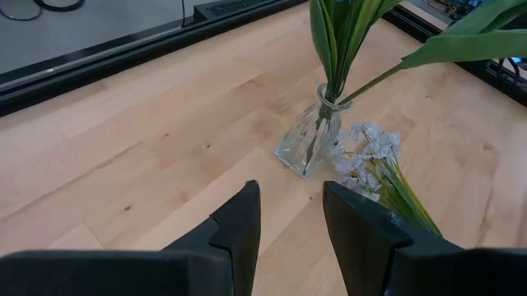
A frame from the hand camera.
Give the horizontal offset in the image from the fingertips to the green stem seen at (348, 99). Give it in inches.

right 2.7 inches

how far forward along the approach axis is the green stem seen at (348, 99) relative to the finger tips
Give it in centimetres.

~15.9 centimetres

